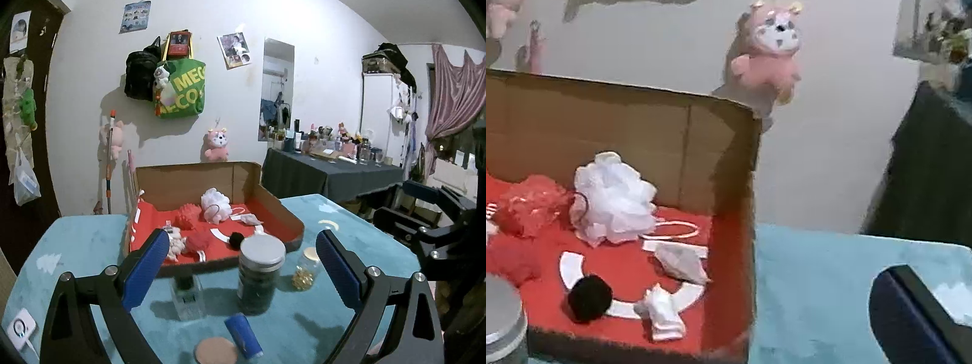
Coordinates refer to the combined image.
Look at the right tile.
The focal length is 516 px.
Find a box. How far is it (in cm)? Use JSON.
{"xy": [731, 180], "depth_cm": 55.9}
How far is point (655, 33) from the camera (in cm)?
135.6
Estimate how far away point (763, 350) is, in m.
0.39
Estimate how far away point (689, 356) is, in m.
0.32
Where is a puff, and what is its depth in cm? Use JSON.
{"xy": [615, 198], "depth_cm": 49.4}
